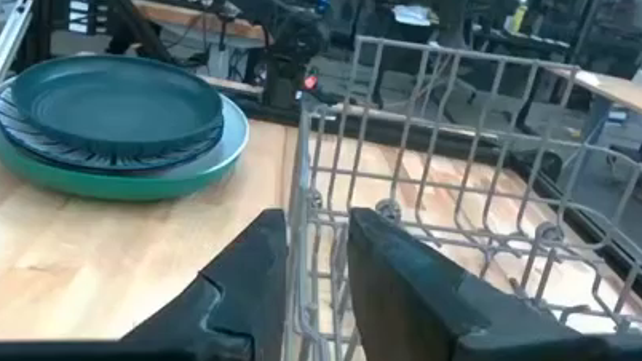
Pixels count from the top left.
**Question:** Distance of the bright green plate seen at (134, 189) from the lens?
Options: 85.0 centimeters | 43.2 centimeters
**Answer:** 43.2 centimeters

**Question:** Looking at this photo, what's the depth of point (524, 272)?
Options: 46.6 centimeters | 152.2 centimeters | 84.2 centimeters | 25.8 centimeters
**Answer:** 46.6 centimeters

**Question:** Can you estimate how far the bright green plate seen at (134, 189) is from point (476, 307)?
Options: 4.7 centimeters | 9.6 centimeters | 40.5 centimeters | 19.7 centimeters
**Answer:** 40.5 centimeters

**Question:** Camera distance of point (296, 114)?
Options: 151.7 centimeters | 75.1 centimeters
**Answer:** 75.1 centimeters

